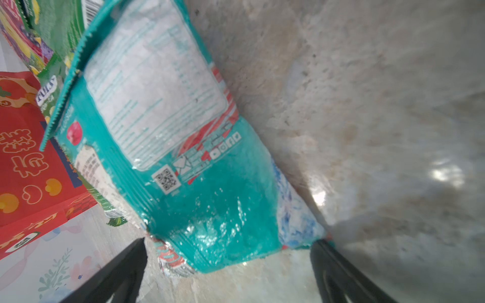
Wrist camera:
Input: Where the teal packet at (x=147, y=125) is the reference, is the green packet at (x=51, y=77) right or left of it in the photo?
Output: Left.
Input: i need to know: does the green packet at (x=51, y=77) go farther from the camera or closer to the camera when it's moved to the teal packet at (x=147, y=125)?
Output: Closer.
Input: with the green packet at (x=51, y=77) as reference, is the teal packet at (x=147, y=125) up or down in the image
Output: Down.
